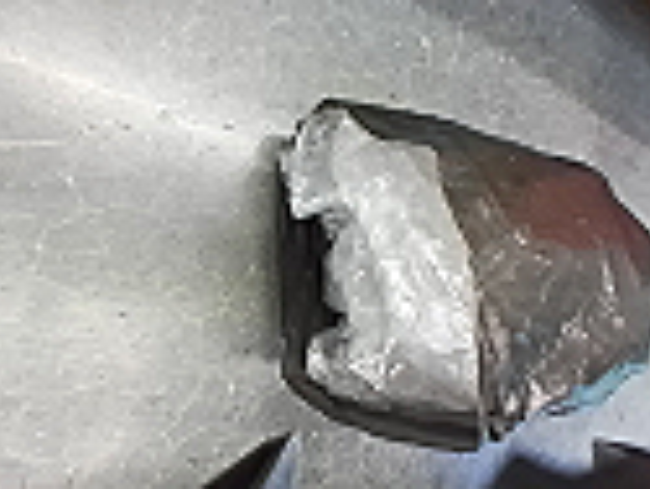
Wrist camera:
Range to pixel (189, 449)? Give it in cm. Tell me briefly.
From where the picture was taken, pixel (189, 449) is about 43.9 centimeters away.
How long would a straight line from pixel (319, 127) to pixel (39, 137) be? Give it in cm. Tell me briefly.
The 3D distance between pixel (319, 127) and pixel (39, 137) comes to 22.5 centimeters.
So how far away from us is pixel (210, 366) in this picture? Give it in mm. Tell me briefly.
In this image, the depth of pixel (210, 366) is roughly 449 millimeters.
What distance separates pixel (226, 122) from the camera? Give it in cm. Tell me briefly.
Pixel (226, 122) sits 46.1 centimeters from the camera.
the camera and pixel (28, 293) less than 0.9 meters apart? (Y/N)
Y.
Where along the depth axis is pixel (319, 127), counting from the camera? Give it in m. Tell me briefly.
Seen from the camera, pixel (319, 127) lies at a depth of 0.377 meters.
